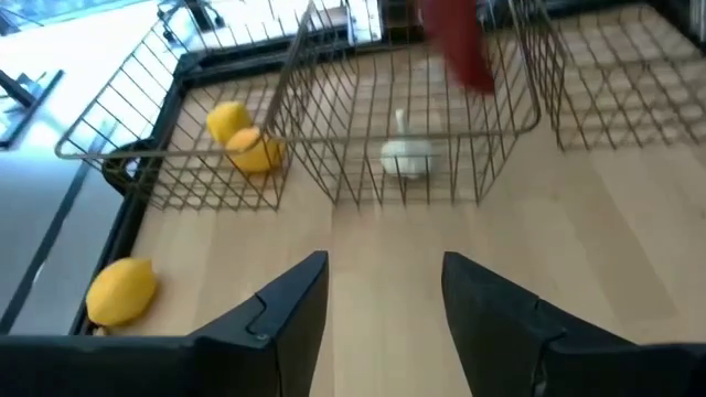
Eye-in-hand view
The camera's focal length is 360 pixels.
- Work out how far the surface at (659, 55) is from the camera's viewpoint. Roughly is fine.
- Approximately 44 centimeters.
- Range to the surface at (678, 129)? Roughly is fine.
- Approximately 37 centimeters.
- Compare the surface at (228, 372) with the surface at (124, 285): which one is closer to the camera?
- The surface at (228, 372).
